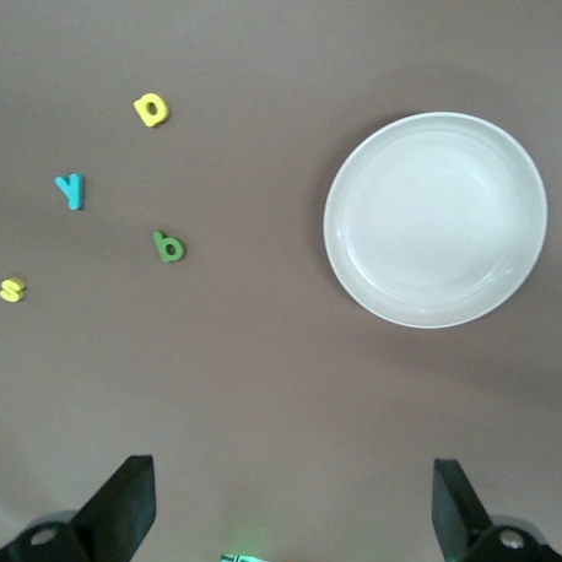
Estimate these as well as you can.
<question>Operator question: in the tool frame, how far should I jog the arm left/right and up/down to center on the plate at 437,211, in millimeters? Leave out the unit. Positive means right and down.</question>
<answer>[114, -106]</answer>
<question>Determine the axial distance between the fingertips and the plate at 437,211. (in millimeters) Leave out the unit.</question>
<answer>293</answer>
